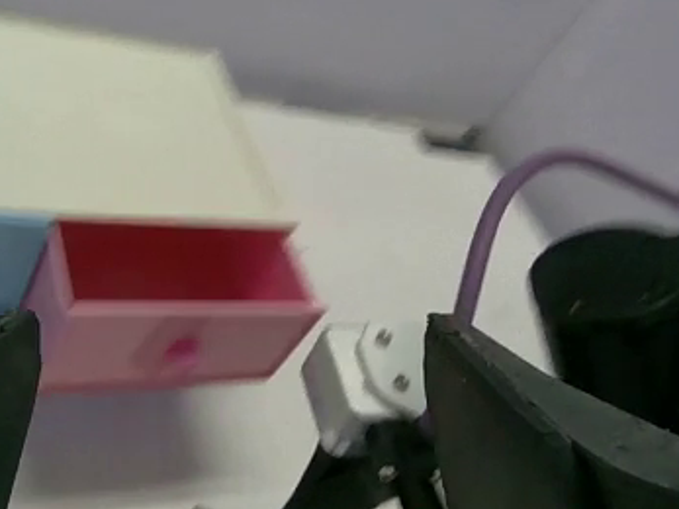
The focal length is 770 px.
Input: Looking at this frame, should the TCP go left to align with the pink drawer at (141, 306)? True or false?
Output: True
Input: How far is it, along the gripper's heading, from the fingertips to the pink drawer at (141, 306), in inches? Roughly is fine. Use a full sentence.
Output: Measured along the approach axis, the fingertips are short of the pink drawer at (141, 306) by 5 in.
